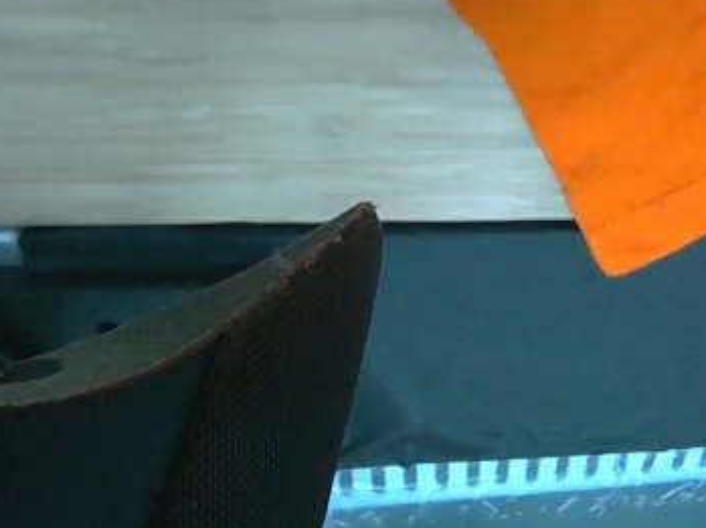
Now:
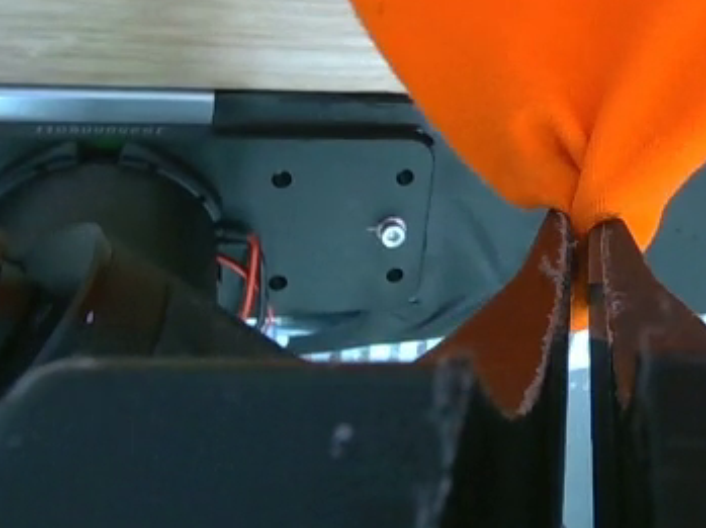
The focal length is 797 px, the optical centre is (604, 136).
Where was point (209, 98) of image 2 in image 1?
[12, 237]
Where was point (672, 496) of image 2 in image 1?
on the gripper
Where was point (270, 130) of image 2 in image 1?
[103, 268]
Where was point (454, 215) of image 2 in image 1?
hidden
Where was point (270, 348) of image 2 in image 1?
on the gripper
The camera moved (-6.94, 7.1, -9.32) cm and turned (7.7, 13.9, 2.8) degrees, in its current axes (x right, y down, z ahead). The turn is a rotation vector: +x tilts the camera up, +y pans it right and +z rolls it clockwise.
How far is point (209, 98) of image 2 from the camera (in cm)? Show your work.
Same point in image 1: (12, 237)
Lens distortion: too large to triangulate
Estimated depth: about 24.8 cm
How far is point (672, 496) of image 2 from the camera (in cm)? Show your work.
Same point in image 1: it moves with the camera, so can't triangulate
Estimated depth: about 3.3 cm
